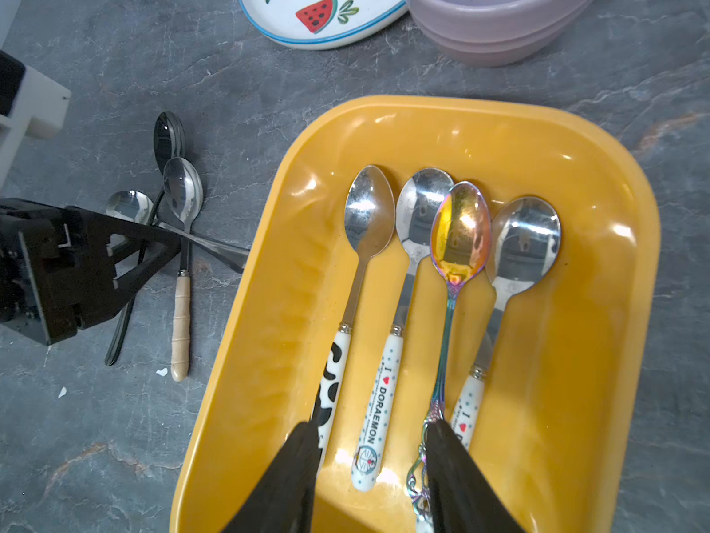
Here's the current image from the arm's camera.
[request] Which is nearest the camera out of pixel (563, 157) and pixel (111, 48)? Reply in plain English.
[reply] The nearer one is pixel (563, 157).
[request] what is distance of pixel (245, 251) to the camera
Reply in plain English.
[reply] 24.2 cm or so.
[request] Please tell me the depth of pixel (482, 496) as seen from the camera. Reply in plain English.
[reply] About 6.2 cm.
[request] What depth does the camera see pixel (516, 69) at? Reply in plain English.
[reply] Pixel (516, 69) sits about 19.1 cm away.
[request] Camera-to-pixel (226, 48) range? Reply in plain English.
[reply] The depth is 29.2 cm.
[request] What's the camera depth reading for pixel (417, 172)? Reply in plain English.
[reply] About 17.8 cm from the camera.
